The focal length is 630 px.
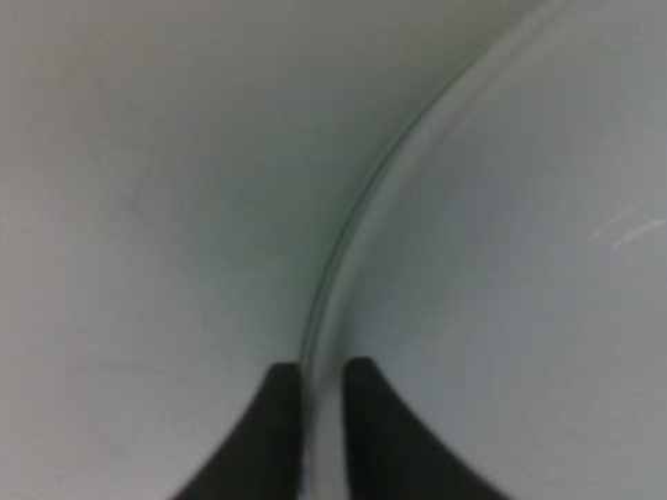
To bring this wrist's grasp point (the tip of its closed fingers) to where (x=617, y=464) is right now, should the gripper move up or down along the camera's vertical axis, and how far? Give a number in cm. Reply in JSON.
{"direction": "down", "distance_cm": 2.6}

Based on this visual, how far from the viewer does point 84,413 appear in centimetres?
12.7

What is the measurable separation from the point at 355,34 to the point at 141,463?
0.326 feet

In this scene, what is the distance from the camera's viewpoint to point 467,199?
0.14m

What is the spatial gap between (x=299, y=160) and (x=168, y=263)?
0.03 meters

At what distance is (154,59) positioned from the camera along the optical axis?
11.2cm

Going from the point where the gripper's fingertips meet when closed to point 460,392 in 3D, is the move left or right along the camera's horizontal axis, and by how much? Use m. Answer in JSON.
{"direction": "right", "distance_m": 0.030}

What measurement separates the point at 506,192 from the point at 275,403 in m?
0.07

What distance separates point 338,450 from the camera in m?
0.13

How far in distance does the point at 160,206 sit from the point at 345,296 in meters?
0.04

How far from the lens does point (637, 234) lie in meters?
0.15

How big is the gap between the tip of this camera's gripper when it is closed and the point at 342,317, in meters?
0.03

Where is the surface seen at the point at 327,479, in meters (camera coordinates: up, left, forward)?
(-0.051, 0.001, 0.140)

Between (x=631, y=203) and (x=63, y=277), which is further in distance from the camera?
(x=631, y=203)

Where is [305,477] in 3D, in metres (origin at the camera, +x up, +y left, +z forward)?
(-0.048, 0.006, 0.134)

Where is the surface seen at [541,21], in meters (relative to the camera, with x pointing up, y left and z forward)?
(0.048, -0.044, 0.136)

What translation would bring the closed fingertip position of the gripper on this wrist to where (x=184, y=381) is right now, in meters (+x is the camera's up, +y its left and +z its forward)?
(0.003, 0.031, 0.013)

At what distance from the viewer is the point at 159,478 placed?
0.14 meters

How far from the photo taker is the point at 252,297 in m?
0.13

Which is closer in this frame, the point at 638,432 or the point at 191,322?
the point at 191,322

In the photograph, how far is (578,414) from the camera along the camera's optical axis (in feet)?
0.53

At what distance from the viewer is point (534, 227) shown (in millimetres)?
143

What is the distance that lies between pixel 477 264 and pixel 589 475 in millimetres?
71

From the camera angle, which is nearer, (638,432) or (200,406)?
(200,406)

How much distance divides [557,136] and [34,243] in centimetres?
10.9
